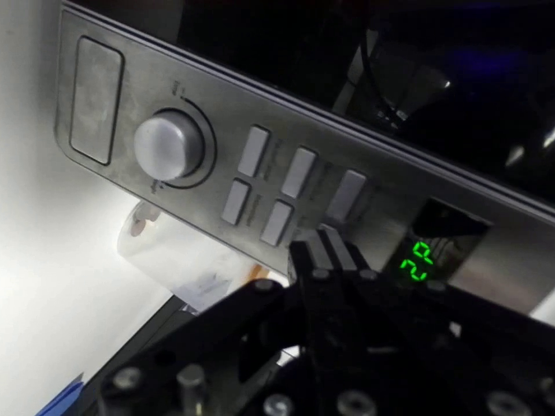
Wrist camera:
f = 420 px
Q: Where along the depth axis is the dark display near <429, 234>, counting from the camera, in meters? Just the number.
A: 0.172
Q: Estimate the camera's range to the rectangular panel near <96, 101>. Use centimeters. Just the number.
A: 22.3
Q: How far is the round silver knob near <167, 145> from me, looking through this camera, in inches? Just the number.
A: 7.8
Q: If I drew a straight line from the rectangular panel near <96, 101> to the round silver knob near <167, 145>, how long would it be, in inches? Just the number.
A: 2.2
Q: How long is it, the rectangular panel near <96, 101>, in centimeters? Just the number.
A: 6.4
